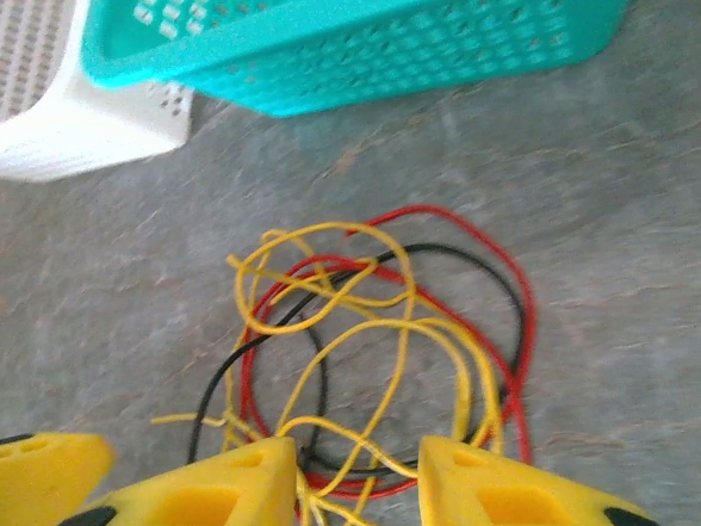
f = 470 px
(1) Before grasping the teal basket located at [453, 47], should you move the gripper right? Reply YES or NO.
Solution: YES
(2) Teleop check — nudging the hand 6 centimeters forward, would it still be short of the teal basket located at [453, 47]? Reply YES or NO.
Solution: YES
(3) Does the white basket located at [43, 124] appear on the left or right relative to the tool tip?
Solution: left
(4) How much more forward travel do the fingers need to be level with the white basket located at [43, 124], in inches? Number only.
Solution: 7.2
